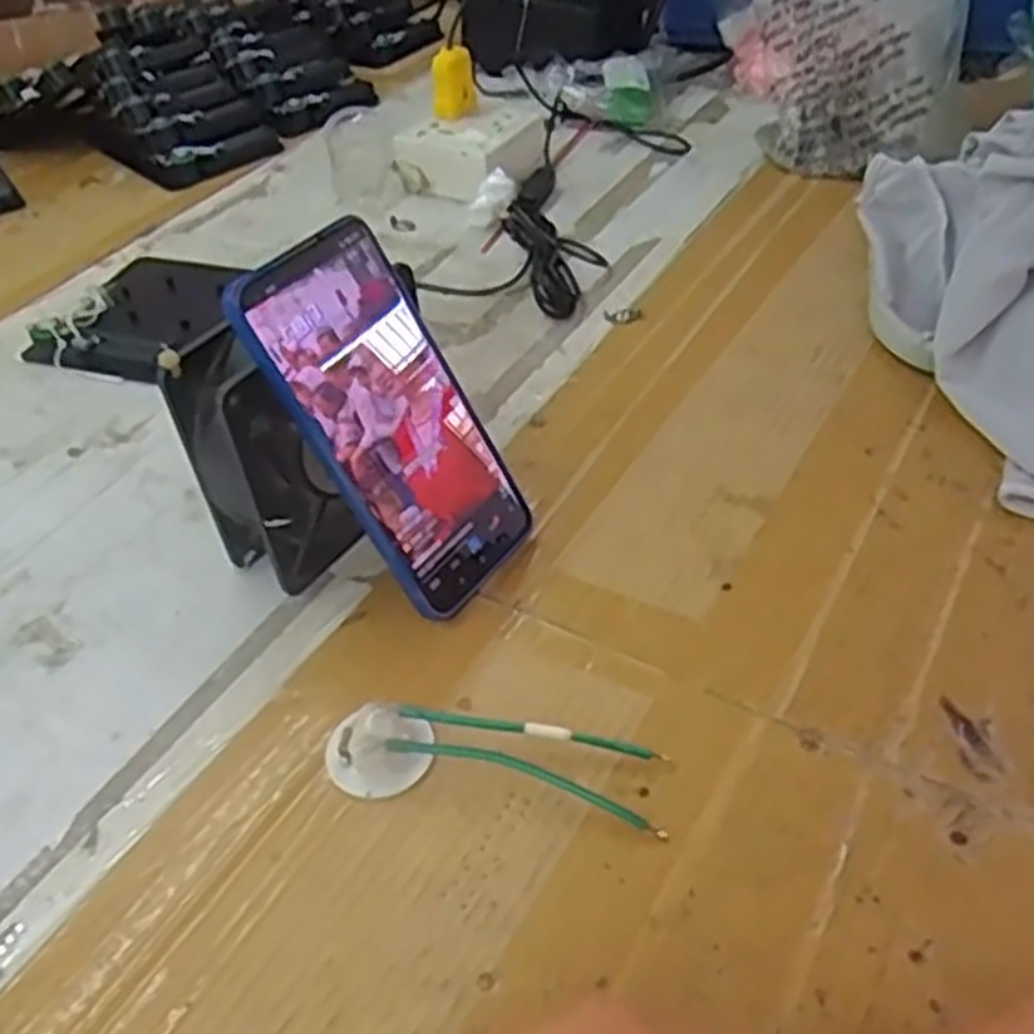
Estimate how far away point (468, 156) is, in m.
0.739
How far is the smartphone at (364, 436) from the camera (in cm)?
41.5
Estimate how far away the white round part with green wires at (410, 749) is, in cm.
36.8
